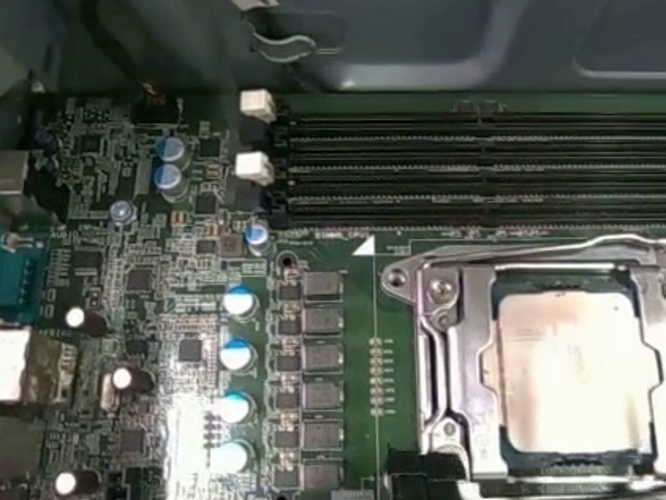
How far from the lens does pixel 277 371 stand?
0.18 metres

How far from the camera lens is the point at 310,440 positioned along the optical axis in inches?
6.64

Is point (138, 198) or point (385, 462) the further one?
point (138, 198)

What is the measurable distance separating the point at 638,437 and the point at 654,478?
0.01 meters

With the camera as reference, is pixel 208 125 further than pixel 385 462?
Yes

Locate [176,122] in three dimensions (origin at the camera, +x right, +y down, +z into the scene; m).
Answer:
(-0.050, -0.041, 0.206)

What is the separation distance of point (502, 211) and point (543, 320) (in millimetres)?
37

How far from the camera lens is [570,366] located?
0.556ft

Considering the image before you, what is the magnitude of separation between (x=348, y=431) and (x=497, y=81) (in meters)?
0.12

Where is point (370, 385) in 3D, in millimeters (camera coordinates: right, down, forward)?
(11, 38, 178)

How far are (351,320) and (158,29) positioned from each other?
0.10 meters

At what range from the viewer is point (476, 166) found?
19.5cm

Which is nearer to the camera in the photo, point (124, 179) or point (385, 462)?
point (385, 462)

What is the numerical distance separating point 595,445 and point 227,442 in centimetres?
10.0

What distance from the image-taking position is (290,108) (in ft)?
0.67

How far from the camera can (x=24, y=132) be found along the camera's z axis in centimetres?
20.5

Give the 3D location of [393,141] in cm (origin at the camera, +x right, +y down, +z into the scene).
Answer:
(1.9, -3.5, 19.9)

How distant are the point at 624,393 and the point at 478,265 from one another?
0.176ft

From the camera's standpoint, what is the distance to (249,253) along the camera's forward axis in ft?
0.63

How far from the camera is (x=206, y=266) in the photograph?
19.1cm

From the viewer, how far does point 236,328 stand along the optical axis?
0.607ft
